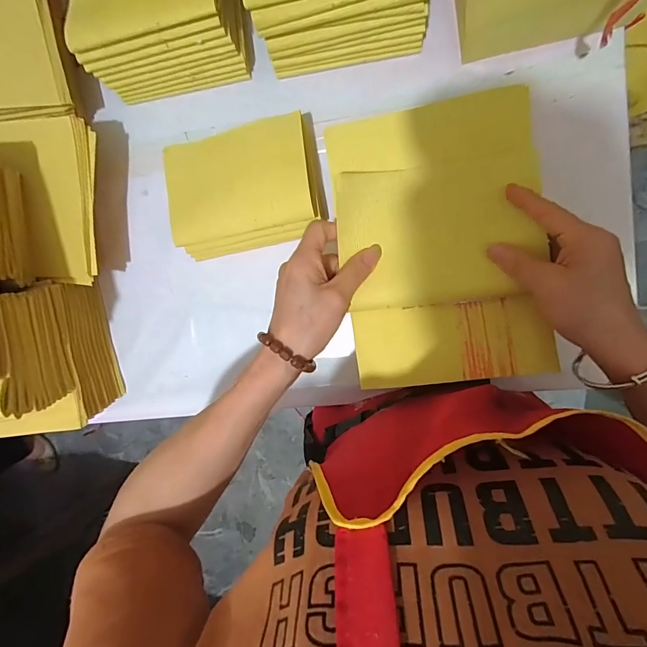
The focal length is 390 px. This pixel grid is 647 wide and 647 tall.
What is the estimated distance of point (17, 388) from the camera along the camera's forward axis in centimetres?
36.8

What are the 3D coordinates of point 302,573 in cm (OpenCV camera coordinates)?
(-1.0, 11.8, 18.3)

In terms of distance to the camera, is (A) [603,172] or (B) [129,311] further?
(B) [129,311]

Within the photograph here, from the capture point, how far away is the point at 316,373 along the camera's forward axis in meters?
0.464

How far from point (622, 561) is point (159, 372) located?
48.2 centimetres

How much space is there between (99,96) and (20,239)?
0.207 metres

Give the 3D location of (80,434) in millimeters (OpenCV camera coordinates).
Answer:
(-1045, 480, 1668)

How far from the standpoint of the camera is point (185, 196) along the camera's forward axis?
42.0 centimetres

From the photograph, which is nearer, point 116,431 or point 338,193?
point 338,193

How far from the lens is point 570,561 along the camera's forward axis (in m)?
0.160

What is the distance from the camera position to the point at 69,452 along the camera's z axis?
5.333 feet

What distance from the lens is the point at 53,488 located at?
63.29 inches

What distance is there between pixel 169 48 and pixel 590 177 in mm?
450

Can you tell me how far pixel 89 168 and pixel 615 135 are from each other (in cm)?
55.1

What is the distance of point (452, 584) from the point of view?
164mm

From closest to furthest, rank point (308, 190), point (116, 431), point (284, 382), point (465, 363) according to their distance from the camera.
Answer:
point (284, 382), point (465, 363), point (308, 190), point (116, 431)

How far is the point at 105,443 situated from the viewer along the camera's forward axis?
146.4 centimetres

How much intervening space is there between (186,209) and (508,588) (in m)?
0.415

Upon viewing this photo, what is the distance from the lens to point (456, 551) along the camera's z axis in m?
0.174

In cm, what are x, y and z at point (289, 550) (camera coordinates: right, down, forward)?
(-1.8, 11.6, 19.8)

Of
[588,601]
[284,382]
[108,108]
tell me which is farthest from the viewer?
[108,108]

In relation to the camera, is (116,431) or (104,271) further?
(116,431)

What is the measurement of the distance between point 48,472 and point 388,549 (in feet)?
6.277
